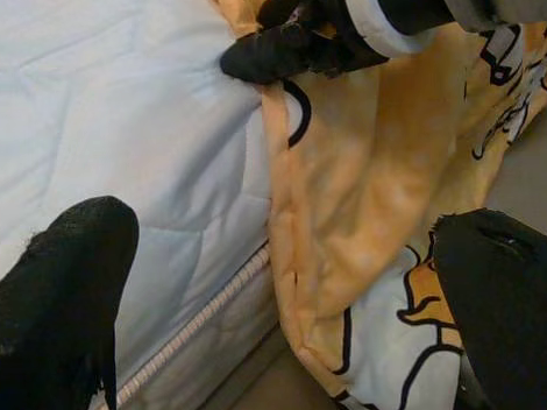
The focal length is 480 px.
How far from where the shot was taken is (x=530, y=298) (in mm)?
74

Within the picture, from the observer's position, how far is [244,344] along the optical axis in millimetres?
419

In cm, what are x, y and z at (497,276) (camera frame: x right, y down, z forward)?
(3.7, 1.2, 8.2)

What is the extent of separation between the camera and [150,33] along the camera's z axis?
10.62 inches

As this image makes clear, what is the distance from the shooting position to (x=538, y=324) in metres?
0.072

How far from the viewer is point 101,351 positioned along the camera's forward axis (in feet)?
0.262

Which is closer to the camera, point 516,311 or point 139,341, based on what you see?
point 516,311

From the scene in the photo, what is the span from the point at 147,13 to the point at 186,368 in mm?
226

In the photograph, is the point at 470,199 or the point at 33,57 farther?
the point at 470,199

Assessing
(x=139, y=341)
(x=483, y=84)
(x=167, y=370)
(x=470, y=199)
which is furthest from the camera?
(x=470, y=199)

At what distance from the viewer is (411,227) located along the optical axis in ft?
1.119

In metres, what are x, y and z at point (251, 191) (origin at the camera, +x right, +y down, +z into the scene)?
(-0.013, -0.007, 0.272)

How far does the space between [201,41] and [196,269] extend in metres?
0.129

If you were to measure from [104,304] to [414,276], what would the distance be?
0.408m

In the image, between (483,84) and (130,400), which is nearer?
(130,400)

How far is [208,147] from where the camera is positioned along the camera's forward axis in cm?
24.9

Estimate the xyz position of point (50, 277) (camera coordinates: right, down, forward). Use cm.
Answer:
(-3.1, 1.0, 6.6)

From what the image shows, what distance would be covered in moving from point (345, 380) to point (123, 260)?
0.298 metres

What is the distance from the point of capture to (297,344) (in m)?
0.331

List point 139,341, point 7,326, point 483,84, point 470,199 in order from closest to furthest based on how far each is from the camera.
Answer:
point 7,326
point 139,341
point 483,84
point 470,199

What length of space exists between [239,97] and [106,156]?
0.077 metres

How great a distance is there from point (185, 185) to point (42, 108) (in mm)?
85

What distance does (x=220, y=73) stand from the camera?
264 mm
